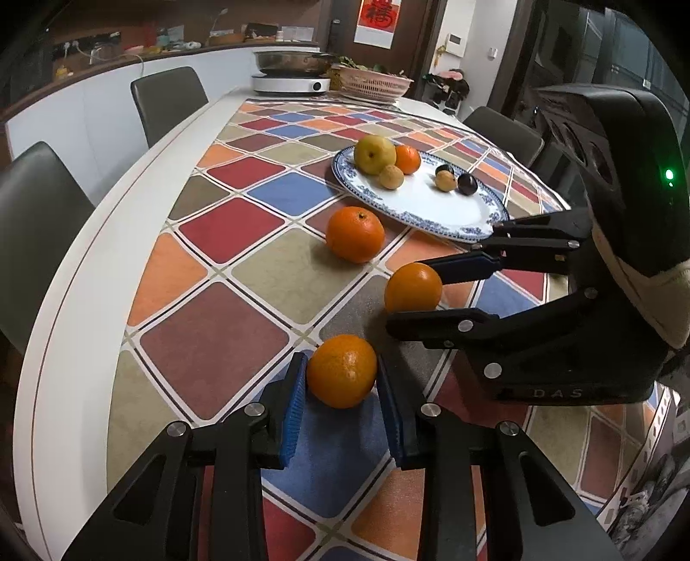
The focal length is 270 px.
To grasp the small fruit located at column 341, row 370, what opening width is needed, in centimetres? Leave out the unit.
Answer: 2.9
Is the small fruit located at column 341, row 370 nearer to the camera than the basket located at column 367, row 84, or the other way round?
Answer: small fruit
